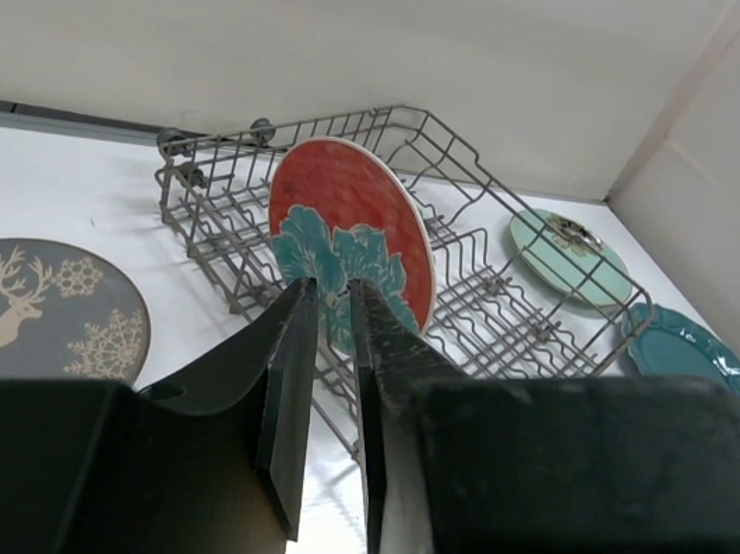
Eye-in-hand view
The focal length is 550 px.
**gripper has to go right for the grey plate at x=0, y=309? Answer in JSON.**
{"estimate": false}

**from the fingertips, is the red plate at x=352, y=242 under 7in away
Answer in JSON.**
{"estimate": false}

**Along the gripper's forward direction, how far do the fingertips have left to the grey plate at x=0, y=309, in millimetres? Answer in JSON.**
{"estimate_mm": 151}

